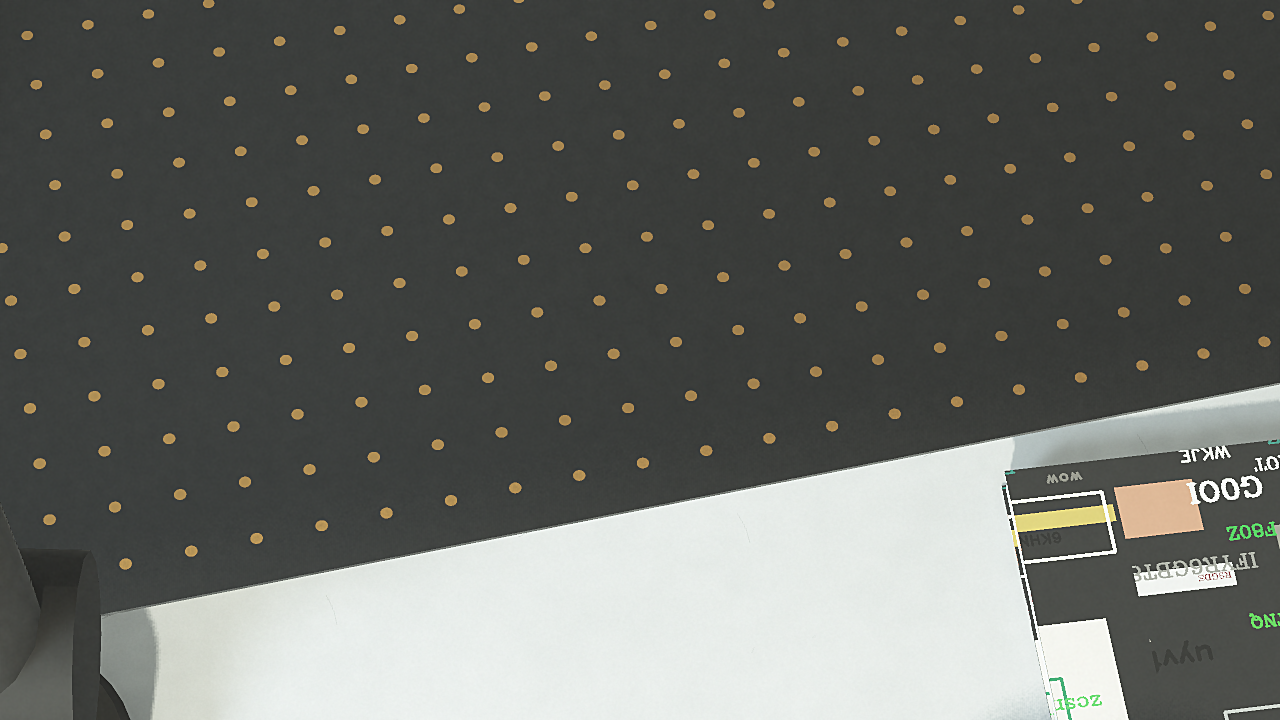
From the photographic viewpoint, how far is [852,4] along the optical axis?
2.813 metres

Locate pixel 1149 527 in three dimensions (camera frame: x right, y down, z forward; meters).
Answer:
(0.217, 0.071, 1.644)

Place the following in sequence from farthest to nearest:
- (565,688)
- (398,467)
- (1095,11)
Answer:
1. (1095,11)
2. (398,467)
3. (565,688)

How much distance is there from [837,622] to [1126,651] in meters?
0.122

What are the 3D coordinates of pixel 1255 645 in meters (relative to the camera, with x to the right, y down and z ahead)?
(0.257, 0.119, 1.616)

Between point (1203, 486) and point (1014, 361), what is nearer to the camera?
point (1203, 486)

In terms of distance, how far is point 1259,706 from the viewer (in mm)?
1602

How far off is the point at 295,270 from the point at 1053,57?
1.869ft

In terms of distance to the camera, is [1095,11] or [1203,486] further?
[1095,11]

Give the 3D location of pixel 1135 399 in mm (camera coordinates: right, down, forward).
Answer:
(339, 27, 2645)

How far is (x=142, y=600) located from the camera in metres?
2.554

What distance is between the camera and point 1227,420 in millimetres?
1688

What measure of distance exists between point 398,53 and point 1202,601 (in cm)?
127.0

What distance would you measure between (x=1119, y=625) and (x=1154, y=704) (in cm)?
3.8

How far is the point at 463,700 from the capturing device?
1613mm

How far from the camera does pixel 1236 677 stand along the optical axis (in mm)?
1608

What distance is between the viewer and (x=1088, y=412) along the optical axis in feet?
8.660

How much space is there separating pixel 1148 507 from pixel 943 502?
88mm

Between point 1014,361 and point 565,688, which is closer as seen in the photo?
point 565,688

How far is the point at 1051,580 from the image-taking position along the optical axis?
163.0 centimetres

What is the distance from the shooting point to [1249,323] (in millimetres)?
2678

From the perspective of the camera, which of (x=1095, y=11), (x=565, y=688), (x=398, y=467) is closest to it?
(x=565, y=688)

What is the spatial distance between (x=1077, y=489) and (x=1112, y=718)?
0.355ft
